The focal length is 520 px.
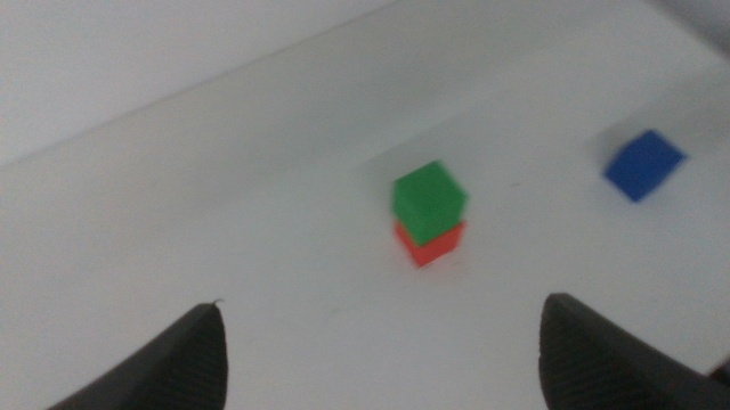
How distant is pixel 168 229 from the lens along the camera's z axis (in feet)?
1.861

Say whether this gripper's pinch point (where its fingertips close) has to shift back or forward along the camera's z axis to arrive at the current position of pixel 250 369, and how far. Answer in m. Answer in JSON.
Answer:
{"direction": "forward", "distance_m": 0.365}

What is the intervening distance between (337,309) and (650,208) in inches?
14.29

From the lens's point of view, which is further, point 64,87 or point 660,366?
point 64,87

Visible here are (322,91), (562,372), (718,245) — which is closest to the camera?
(562,372)

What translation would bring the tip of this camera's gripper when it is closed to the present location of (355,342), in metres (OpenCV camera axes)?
(-0.013, 0.101, 0.378)

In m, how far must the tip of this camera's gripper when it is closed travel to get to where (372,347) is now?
0.390

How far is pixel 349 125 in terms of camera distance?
2.144 ft

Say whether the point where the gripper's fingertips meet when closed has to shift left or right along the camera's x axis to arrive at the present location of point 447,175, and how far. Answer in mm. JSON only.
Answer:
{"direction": "right", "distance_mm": 72}

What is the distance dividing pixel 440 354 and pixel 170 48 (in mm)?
472

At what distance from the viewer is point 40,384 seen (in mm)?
479

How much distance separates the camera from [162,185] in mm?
600

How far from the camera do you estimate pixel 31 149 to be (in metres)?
0.615

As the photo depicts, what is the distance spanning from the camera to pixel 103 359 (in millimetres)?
491

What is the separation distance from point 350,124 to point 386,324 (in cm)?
26.7

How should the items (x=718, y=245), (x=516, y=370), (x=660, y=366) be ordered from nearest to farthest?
(x=660, y=366)
(x=516, y=370)
(x=718, y=245)

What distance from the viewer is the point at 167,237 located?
562 millimetres

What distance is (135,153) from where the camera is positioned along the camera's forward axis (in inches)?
24.60

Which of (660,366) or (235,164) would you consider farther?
(235,164)

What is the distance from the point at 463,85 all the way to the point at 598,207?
0.767 feet

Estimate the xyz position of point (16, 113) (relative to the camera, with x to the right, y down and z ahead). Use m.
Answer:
(-0.384, -0.102, 0.573)

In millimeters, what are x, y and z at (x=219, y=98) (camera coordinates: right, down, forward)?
(-189, -140, 676)

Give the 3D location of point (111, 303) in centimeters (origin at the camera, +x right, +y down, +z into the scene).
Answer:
(-25.4, 9.9, 52.1)

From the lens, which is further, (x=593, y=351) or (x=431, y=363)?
(x=431, y=363)

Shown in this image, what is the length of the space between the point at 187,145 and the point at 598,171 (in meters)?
0.489

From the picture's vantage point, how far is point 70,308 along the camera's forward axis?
1.704 feet

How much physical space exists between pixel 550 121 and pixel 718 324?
28.6 cm
